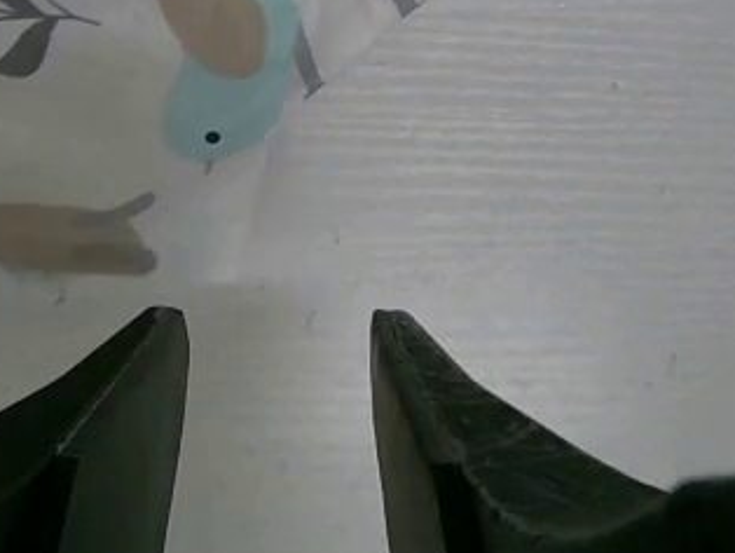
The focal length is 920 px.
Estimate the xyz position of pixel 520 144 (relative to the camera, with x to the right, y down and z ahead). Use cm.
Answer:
(3.0, -2.6, 18.3)

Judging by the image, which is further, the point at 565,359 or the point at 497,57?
the point at 565,359

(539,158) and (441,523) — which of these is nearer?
(441,523)

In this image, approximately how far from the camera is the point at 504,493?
76 mm

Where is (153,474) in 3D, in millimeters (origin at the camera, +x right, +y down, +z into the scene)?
(-28, 26, 119)

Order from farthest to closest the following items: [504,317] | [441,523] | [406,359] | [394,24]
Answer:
[504,317]
[394,24]
[406,359]
[441,523]

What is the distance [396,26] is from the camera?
0.566 ft

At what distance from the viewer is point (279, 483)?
7.95 inches

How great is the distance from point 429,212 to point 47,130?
0.249 feet

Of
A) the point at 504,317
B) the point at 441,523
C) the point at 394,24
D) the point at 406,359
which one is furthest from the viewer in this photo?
the point at 504,317

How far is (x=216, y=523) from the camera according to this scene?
20.3 centimetres

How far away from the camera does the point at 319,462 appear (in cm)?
20.1

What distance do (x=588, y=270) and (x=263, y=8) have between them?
0.086 metres

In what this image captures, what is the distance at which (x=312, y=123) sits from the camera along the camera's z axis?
17.7 cm

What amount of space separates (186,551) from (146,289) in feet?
0.205

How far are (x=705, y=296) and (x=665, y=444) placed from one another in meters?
0.035

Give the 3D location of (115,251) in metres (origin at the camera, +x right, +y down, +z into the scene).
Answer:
(-0.049, -0.005, 0.178)

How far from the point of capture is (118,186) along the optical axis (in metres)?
0.174

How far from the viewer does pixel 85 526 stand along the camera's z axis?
0.278 ft

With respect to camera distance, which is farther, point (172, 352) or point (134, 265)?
point (134, 265)

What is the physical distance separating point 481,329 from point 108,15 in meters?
0.098

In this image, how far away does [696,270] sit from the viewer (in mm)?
198

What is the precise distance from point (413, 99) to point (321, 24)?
2.3 centimetres
